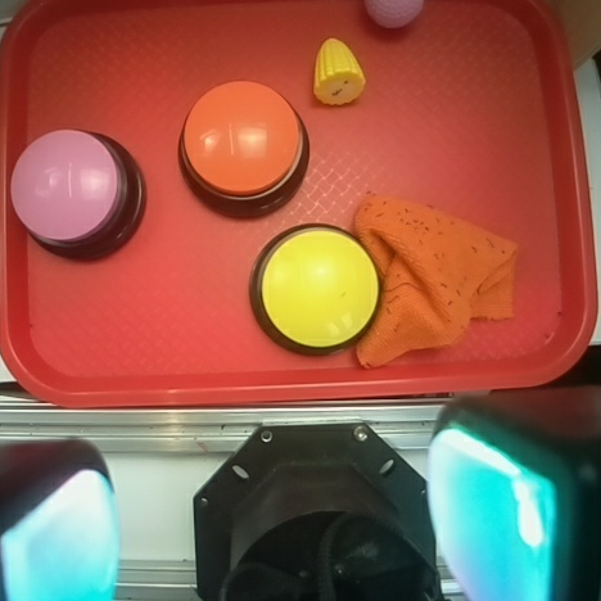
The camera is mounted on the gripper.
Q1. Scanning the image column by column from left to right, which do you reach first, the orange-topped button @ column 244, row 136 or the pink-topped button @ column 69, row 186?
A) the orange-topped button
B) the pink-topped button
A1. B) the pink-topped button

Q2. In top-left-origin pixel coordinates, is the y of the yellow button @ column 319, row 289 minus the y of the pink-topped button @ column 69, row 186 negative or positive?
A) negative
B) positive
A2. B) positive

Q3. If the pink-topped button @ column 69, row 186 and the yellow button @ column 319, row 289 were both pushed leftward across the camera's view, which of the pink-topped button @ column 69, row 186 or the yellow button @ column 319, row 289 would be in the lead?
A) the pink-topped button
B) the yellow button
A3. A) the pink-topped button

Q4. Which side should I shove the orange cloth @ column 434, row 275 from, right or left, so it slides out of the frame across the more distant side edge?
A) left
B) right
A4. B) right

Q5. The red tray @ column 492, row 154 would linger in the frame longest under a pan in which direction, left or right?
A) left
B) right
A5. B) right

